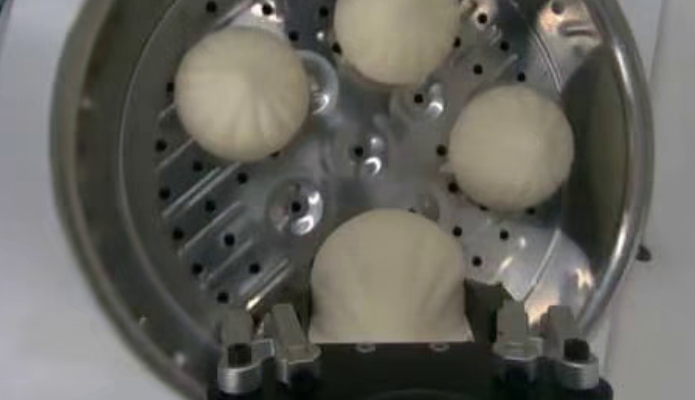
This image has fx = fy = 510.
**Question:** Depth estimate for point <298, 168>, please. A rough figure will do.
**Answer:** Approx. 31 centimetres

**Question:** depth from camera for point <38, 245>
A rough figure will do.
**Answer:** Approx. 44 centimetres

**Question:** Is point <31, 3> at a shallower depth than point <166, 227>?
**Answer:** Nope

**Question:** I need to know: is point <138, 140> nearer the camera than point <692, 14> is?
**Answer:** Yep

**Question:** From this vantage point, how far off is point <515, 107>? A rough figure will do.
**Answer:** Approx. 29 centimetres

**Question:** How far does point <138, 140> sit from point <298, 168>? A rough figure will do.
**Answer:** Approx. 9 centimetres

